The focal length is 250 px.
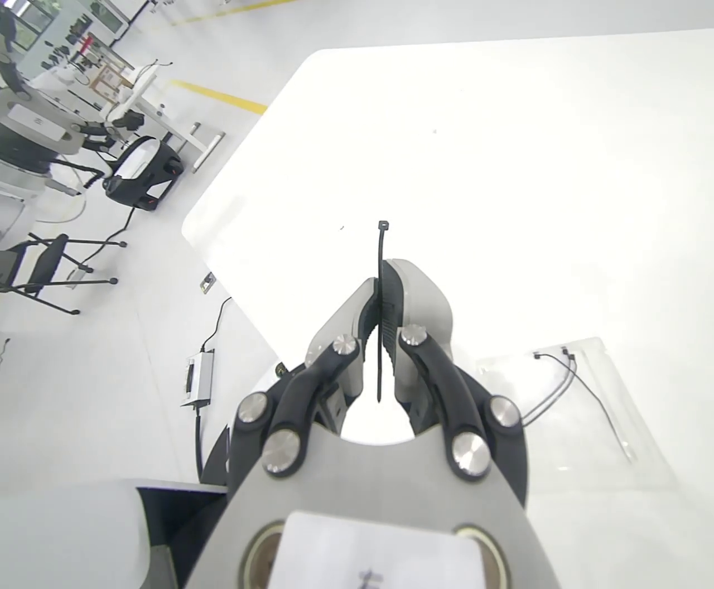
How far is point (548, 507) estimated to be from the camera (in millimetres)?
193

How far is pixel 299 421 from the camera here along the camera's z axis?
0.06m

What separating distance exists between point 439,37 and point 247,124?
67.61 inches

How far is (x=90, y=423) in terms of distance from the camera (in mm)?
1704

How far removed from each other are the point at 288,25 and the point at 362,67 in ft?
10.41

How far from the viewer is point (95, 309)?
2264 mm

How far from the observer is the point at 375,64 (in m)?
0.51

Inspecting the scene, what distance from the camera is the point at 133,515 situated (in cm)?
32.3

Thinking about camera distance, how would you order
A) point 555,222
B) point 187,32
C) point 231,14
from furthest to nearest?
point 187,32, point 231,14, point 555,222

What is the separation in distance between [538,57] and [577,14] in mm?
1405

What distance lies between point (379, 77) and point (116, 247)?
11.044 feet

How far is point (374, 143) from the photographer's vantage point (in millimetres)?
429

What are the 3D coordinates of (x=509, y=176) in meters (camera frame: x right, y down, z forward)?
(0.160, -0.121, 0.303)

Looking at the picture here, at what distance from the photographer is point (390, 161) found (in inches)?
15.63

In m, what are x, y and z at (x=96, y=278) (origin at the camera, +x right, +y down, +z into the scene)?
(-2.795, 0.025, 2.470)

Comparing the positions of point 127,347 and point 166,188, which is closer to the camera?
point 127,347

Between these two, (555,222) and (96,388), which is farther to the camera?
(96,388)
